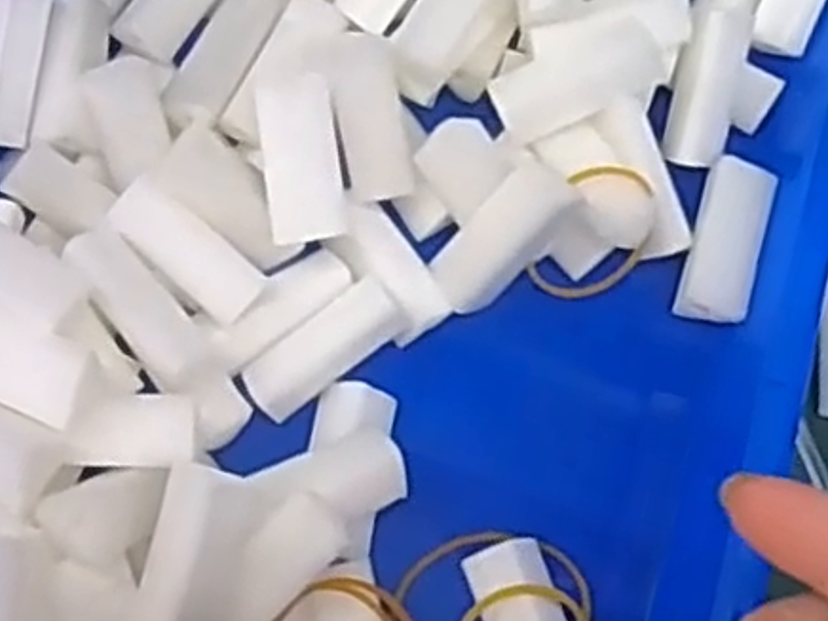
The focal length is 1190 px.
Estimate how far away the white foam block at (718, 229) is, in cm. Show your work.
Edges: (746, 161), (705, 323)
Physical span: about 4.7 cm
Span in pixels = sqrt((746 - 705)^2 + (323 - 161)^2) = 167 px
Depth = focal length * physical span / span in pixels = 1190 * 4.7 / 167 = 33.5 cm
